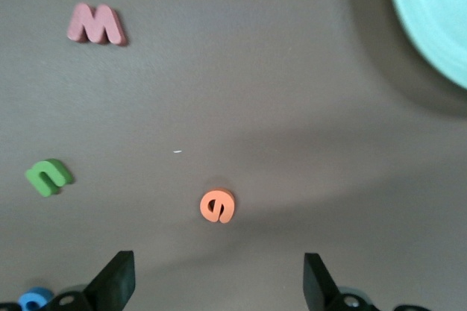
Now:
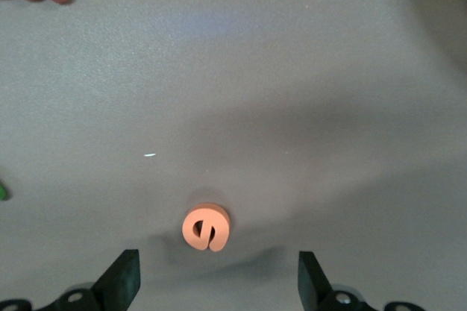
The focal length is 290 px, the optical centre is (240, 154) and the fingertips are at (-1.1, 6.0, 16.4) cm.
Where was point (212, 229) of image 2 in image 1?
[222, 206]
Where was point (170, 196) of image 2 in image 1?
[191, 182]
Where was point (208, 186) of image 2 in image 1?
[220, 175]
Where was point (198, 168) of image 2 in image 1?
[213, 162]
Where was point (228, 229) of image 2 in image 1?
[234, 206]
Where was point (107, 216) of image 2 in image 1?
[144, 196]
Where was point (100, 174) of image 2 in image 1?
[140, 165]
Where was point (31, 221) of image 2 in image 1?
[88, 200]
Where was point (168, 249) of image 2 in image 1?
[188, 221]
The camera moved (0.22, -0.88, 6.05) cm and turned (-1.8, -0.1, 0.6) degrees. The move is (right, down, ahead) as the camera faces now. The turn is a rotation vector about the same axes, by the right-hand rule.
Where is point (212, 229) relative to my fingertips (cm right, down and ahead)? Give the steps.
Match in image 1: (222, 206)
Lens distortion: small
With the camera's turn undone = (222, 206) rotated by (1.8, 0.1, -0.6) degrees = (223, 197)
Parallax in y = 197 - 229 = -32 px
Pixels from centre = 197 - 154 = 43 px
Depth = (focal length × move down - pixels from centre × move ahead) / parallax = (290 × (-0.88) - 43 × 6.05) / (-32) = (-255.2 - 260.15) / (-32) = -515.35 / (-32) = 16.1 cm
Right of the camera = (x - centre x) × depth / focal length = (212 - 240) × 16.1 / 290 = -1.6 cm
Down from the camera = (y - centre y) × depth / focal length = (229 - 154) × 16.1 / 290 = 4.2 cm
From the fingertips = (right, down, depth) - fingertips = (-1.6, 4.2, 16.1) - (-1.1, 6.0, 16.4) = (-0.5, -1.8, -0.3) cm
If I closed now, would that point be between the fingertips? no
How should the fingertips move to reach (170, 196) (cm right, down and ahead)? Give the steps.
Match in image 1: (191, 182)
Lens distortion: small
With the camera's turn undone = (191, 182) rotated by (1.8, 0.1, -0.6) degrees = (192, 173)
Parallax in y = 173 - 196 = -23 px
Pixels from centre = 173 - 154 = 19 px
Depth = (focal length × move down - pixels from centre × move ahead) / parallax = (290 × (-0.88) - 19 × 6.05) / (-23) = (-255.2 - 114.95) / (-23) = -370.15 / (-23) = 16.1 cm
Right of the camera = (x - centre x) × depth / focal length = (170 - 240) × 16.1 / 290 = -3.9 cm
Down from the camera = (y - centre y) × depth / focal length = (196 - 154) × 16.1 / 290 = 2.3 cm
From the fingertips = (right, down, depth) - fingertips = (-3.9, 2.3, 16.1) - (-1.1, 6.0, 16.4) = (-2.8, -3.7, -0.3) cm
If I closed now, would that point be between the fingertips? no
